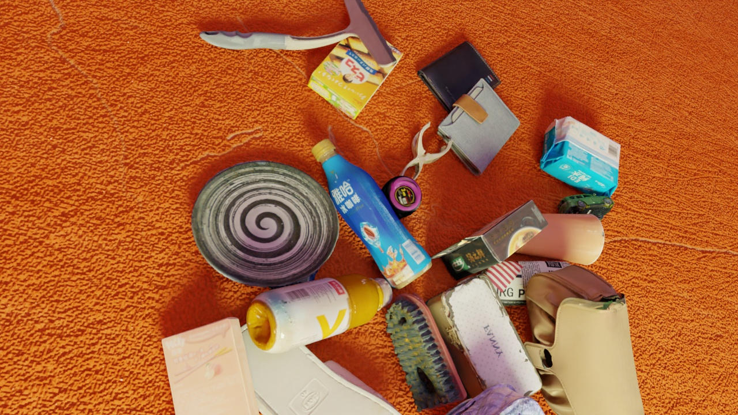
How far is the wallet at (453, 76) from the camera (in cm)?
86.8
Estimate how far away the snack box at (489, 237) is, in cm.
71.9
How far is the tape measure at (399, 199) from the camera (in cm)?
74.0
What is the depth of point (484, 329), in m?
0.667
